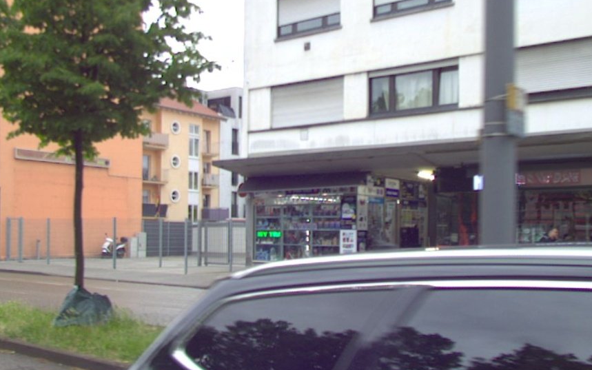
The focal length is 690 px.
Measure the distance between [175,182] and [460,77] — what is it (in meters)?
39.9

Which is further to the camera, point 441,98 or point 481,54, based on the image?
point 441,98

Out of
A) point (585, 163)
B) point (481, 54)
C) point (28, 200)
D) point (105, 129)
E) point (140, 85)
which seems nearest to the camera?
point (481, 54)

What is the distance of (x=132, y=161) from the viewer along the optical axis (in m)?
41.0

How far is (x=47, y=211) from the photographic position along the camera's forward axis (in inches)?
1419

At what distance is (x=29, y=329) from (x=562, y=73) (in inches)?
569

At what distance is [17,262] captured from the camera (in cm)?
3270

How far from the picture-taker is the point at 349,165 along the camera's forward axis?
20972mm

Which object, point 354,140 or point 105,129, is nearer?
point 105,129

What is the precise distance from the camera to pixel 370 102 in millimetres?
21392

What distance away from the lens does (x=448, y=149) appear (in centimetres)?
1811

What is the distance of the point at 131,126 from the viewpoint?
33.1 feet

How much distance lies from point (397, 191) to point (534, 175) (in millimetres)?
6174

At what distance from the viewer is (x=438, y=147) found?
18.0m

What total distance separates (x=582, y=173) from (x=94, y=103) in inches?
514

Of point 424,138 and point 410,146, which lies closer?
point 410,146

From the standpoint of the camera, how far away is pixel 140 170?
41534mm

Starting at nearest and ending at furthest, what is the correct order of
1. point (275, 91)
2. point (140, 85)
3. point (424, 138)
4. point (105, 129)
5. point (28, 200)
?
point (140, 85) < point (105, 129) < point (424, 138) < point (275, 91) < point (28, 200)

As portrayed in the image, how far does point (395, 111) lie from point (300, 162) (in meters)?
3.20

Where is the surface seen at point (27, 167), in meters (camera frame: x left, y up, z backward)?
(13.83, 0.84, -35.20)

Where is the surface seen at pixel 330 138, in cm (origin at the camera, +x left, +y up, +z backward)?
(-108, 140, -2190)

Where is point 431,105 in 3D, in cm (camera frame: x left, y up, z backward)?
(-389, 221, -2006)

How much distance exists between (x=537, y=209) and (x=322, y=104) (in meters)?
7.98
